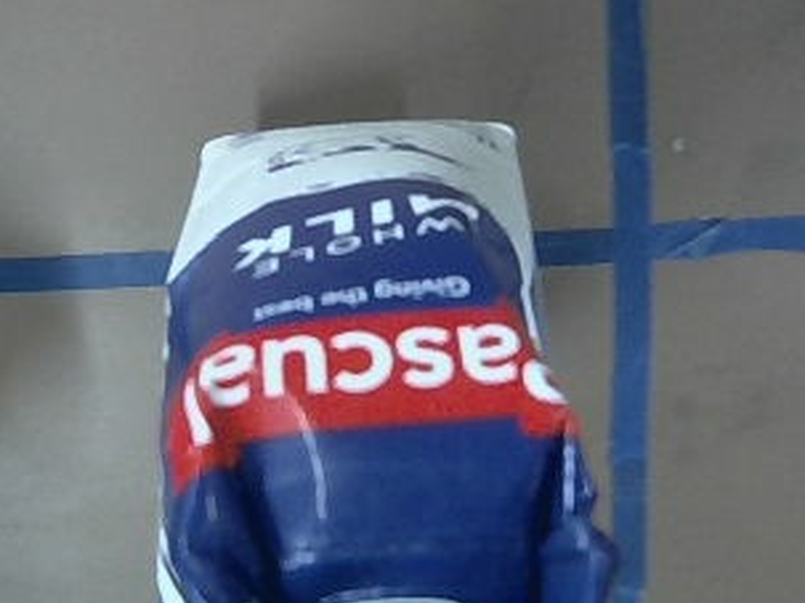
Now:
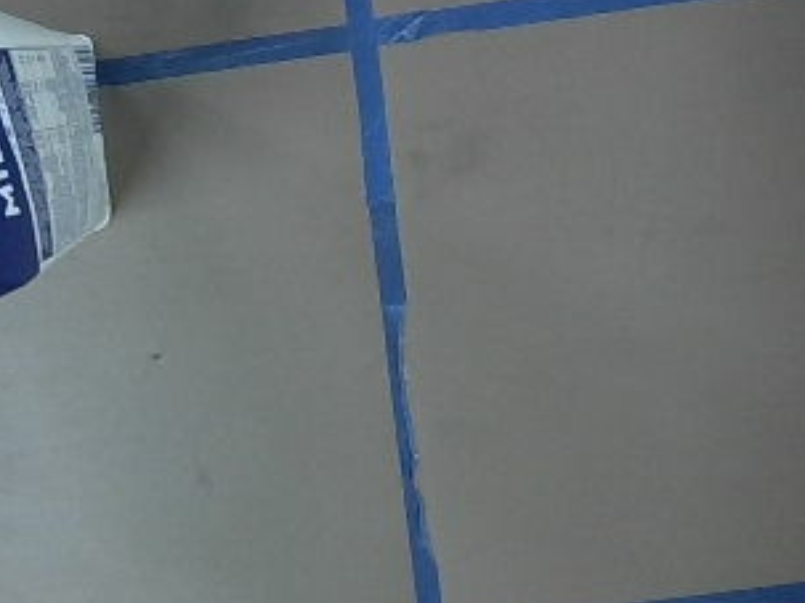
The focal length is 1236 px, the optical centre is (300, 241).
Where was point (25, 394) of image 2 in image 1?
out of view
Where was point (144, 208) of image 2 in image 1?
hidden
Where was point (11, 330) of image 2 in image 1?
[116, 579]
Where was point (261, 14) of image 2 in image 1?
hidden
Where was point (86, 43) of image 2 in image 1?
hidden
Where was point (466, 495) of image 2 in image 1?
out of view
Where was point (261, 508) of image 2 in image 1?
out of view
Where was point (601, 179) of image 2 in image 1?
out of view
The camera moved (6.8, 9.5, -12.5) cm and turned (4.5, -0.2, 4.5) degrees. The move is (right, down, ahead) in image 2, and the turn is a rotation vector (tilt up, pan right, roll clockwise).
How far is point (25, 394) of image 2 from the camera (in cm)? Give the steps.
Same point in image 1: out of view, so can't triangulate
Depth ≈ 48.0 cm
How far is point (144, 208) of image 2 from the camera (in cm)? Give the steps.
Same point in image 1: hidden, so can't triangulate
Depth ≈ 46.8 cm
